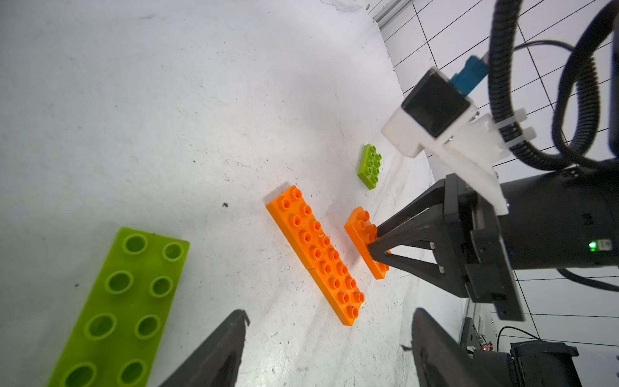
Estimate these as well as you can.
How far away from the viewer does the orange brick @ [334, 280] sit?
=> ~18.9 cm
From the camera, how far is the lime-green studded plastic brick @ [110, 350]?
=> ~8.9 cm
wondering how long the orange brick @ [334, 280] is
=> ~6.2 cm
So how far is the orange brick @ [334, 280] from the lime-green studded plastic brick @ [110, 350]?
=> ~14.1 cm
